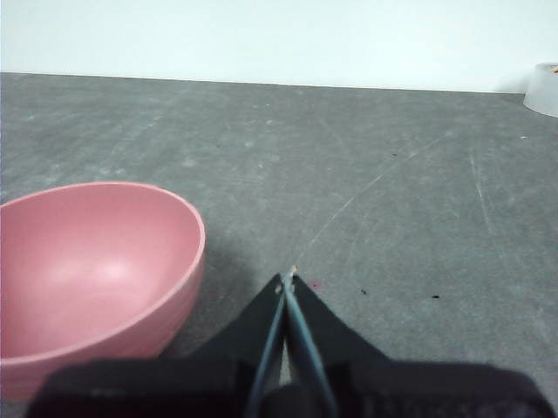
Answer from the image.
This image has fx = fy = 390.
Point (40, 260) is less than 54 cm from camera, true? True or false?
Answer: true
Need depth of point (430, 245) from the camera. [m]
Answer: approximately 0.346 m
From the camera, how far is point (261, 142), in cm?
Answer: approximately 52.4 cm
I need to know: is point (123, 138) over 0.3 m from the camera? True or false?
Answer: true
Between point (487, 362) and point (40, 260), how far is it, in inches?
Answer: approximately 11.8 in
